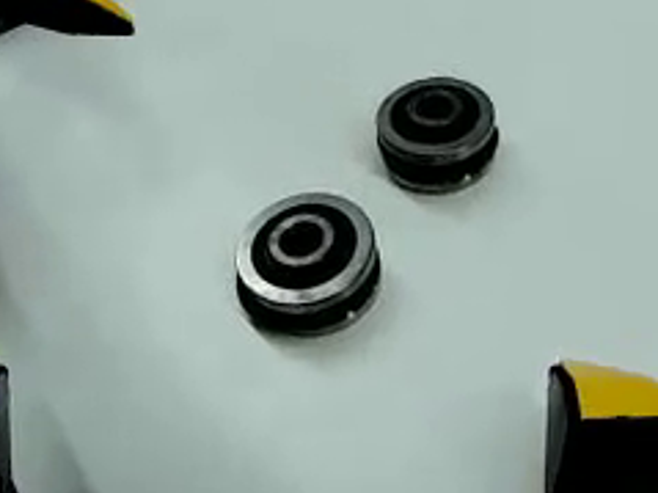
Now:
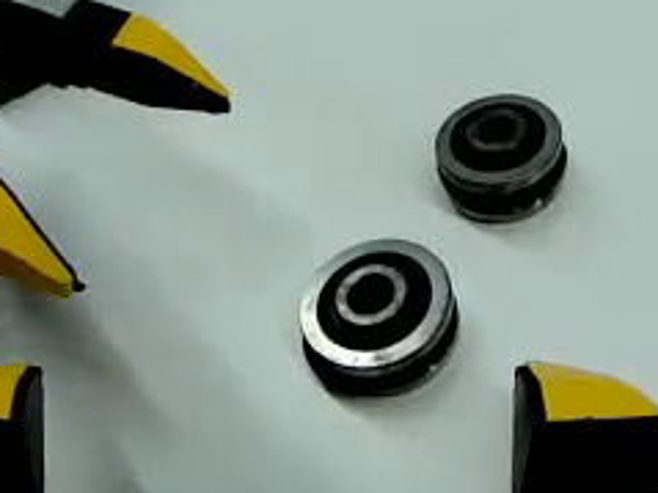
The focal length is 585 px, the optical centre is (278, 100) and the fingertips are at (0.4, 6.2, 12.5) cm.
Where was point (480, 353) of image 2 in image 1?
[401, 306]
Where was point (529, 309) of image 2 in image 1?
[454, 271]
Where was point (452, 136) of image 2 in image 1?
[393, 109]
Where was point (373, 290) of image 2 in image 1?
[303, 236]
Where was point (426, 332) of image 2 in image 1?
[348, 277]
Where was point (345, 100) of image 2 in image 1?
[297, 68]
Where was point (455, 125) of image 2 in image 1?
[397, 100]
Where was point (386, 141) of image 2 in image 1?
[328, 107]
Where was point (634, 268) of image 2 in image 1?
[551, 246]
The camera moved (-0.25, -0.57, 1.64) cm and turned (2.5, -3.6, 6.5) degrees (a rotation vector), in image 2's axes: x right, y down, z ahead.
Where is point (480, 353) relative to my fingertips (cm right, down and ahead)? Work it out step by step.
Match in image 1: (401, 306)
Lens distortion: too large to triangulate
Depth ≈ 14.1 cm
Right of the camera ≈ 5.5 cm
Down from the camera ≈ 6.9 cm
Offset = (right, down, depth) - fingertips = (5.5, 6.9, 14.1) - (0.4, 6.2, 12.5) = (5.1, 0.7, 1.6) cm
Between the fingers? no
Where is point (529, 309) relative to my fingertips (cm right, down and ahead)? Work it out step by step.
Match in image 1: (454, 271)
Lens distortion: too large to triangulate
Depth ≈ 14.5 cm
Right of the camera ≈ 7.0 cm
Down from the camera ≈ 5.8 cm
Offset = (right, down, depth) - fingertips = (7.0, 5.8, 14.5) - (0.4, 6.2, 12.5) = (6.6, -0.4, 2.0) cm
Between the fingers? no
